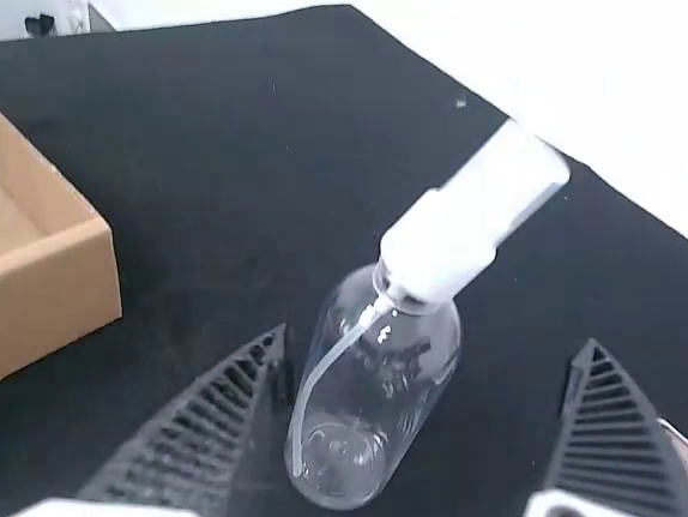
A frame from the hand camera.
1. Could you tell me how far apart the spot at pixel (394, 450) and the spot at pixel (435, 138) really are?
(1) 0.520 meters
(2) 0.255 meters
2
2. Tell me the distance from the viewpoint to the spot at pixel (435, 138).
(1) 0.368 meters
(2) 1.804 meters
(3) 0.625 meters
(4) 1.062 meters
1
3. Need depth of the spot at pixel (167, 202) from the camera.
(1) 0.505 meters
(2) 0.887 meters
(3) 0.287 meters
3
4. Now find how far the spot at pixel (317, 96) is from the spot at pixel (430, 415).
(1) 0.254 meters
(2) 0.159 meters
1
5. Is the spot at pixel (404, 134) more distant from the camera than 0.5 meters?
(1) No
(2) Yes
1
6. Looking at this photo, what's the depth of the spot at pixel (430, 415)?
(1) 0.220 meters
(2) 0.379 meters
1
7. At what distance from the camera does the spot at pixel (317, 96) appear?
(1) 1.437 meters
(2) 0.750 meters
(3) 0.204 meters
(4) 0.391 meters
4
